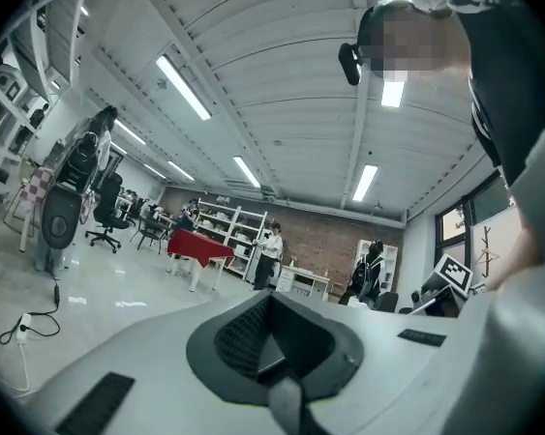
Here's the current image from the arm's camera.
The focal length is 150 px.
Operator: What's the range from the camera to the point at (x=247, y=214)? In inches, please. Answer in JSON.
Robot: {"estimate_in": 175.2}
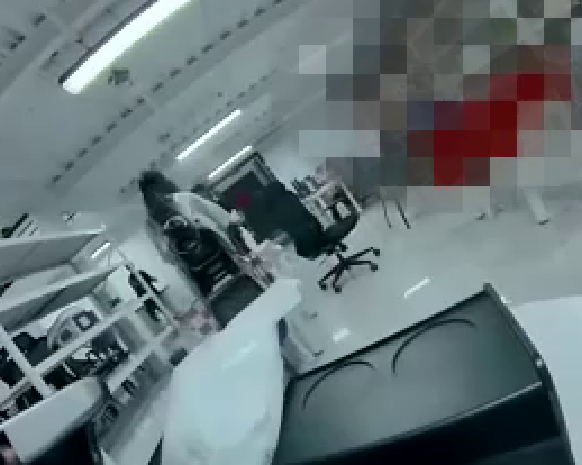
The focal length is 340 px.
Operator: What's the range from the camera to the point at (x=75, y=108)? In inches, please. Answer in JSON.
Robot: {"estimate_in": 115.8}
